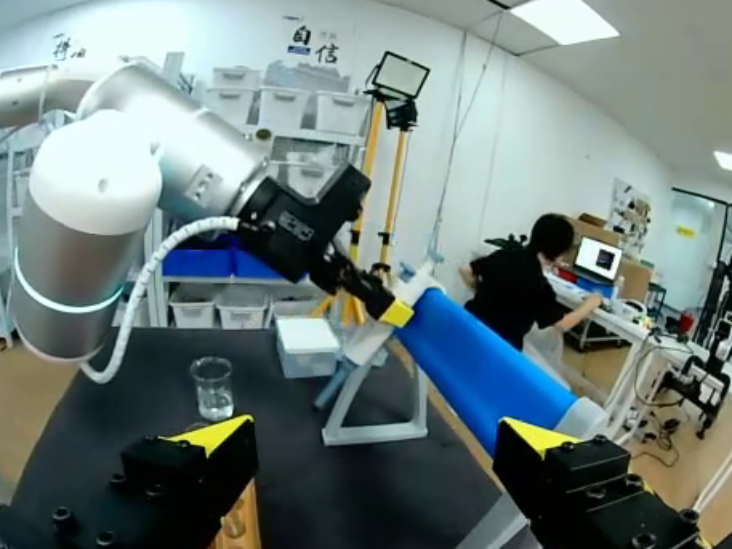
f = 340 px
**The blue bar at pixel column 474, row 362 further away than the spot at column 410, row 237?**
No.

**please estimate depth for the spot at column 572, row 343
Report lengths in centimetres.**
285.0 centimetres.

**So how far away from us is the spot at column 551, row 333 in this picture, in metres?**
1.571 metres.

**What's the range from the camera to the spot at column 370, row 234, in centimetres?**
251.2 centimetres.

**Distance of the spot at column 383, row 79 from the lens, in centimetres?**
152.4 centimetres.

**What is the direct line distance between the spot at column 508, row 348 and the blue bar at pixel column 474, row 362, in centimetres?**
3.0 centimetres.

